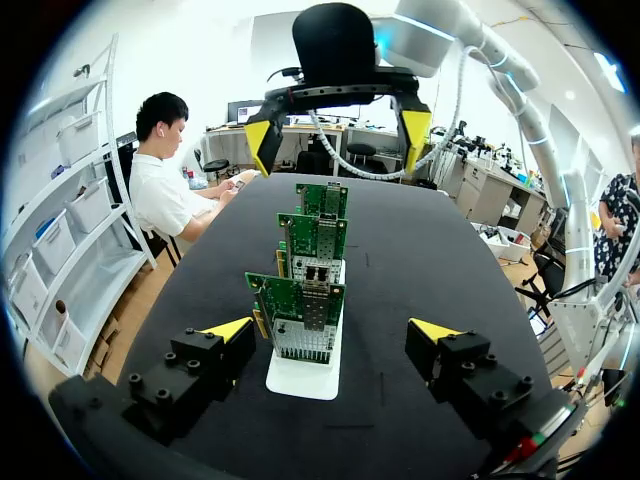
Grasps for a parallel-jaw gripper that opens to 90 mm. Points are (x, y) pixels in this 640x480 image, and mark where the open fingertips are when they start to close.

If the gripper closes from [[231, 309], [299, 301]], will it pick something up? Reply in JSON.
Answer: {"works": false, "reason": "finger_hits_object"}

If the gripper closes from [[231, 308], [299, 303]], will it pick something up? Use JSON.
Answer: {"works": false, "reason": "finger_hits_object"}

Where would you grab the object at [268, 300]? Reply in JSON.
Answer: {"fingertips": [[238, 298], [353, 301]]}

